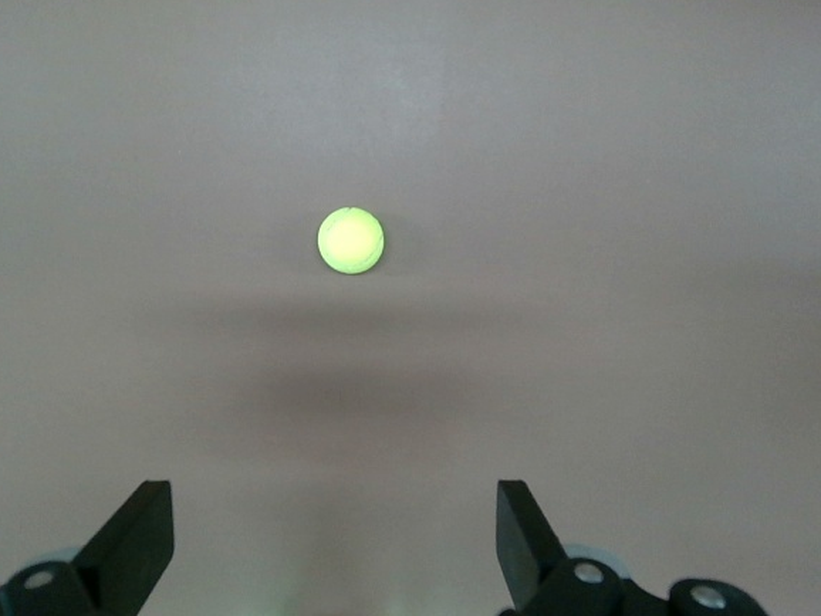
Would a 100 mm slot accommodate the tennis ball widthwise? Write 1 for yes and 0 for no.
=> 1
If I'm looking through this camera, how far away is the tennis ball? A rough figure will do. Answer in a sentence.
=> In this image, the depth of the tennis ball is roughly 534 mm.
